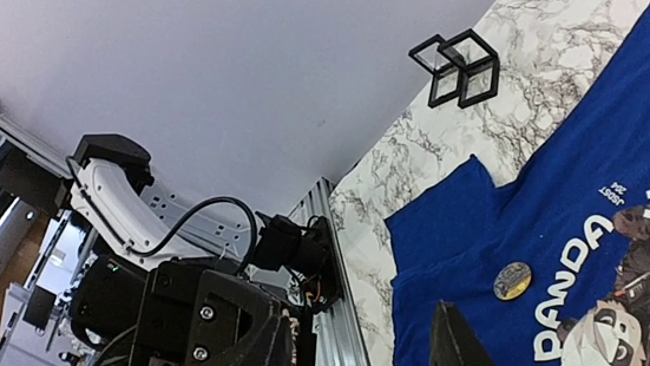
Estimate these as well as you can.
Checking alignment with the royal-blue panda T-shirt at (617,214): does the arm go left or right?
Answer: right
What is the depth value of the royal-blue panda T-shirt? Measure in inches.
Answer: 12.2in
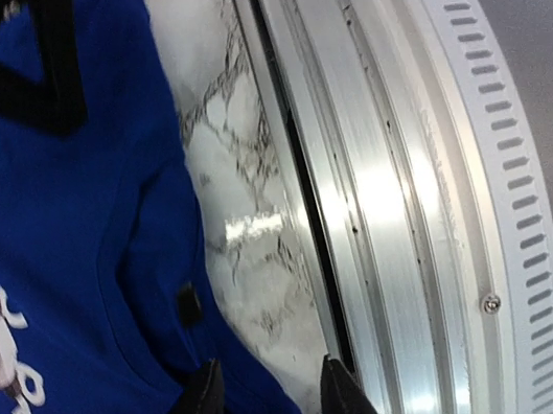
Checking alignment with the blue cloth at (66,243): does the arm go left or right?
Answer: left
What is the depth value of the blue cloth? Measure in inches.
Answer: 6.7in
